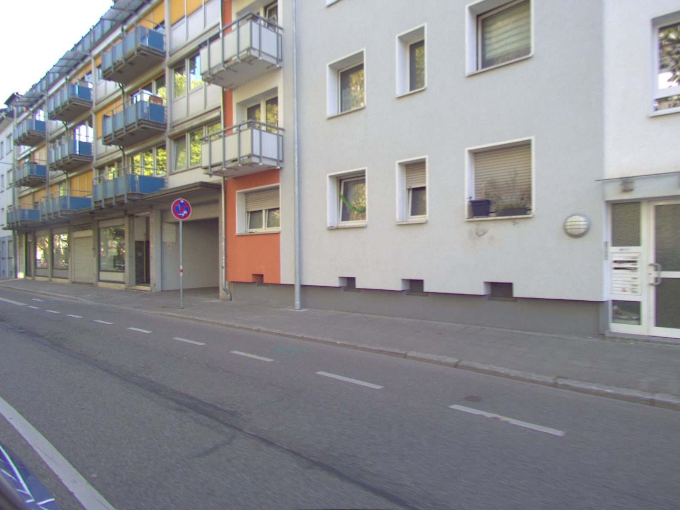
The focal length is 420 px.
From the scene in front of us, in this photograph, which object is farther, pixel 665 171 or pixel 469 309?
pixel 469 309

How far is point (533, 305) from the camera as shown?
24.8 feet

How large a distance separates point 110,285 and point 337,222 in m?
15.2

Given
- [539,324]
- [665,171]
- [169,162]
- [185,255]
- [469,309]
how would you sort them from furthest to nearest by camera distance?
[185,255], [169,162], [469,309], [539,324], [665,171]

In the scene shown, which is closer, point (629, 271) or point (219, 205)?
point (629, 271)

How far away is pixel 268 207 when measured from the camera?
12.8 metres

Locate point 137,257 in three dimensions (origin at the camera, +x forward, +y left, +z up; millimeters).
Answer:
(19661, 9288, -93)

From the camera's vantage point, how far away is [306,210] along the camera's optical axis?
1127 cm

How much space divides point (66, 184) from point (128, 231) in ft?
17.4

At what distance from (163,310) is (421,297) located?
7953 millimetres

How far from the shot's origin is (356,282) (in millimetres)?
10073

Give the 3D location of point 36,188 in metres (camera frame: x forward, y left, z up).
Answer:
(29.59, 20.87, 4.44)

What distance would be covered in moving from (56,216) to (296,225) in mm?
17288

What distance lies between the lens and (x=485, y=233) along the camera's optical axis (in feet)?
26.1

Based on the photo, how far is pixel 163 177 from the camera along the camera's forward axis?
17.0 metres

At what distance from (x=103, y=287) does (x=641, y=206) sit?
2244 cm

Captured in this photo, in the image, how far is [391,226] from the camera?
370 inches

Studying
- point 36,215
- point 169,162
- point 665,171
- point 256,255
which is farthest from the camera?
point 36,215

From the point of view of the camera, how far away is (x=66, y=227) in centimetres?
2492

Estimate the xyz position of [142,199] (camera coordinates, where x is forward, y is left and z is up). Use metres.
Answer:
(16.08, 7.41, 2.01)

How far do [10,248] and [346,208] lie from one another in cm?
3654

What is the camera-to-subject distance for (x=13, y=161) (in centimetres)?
3334

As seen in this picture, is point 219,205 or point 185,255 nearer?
point 219,205
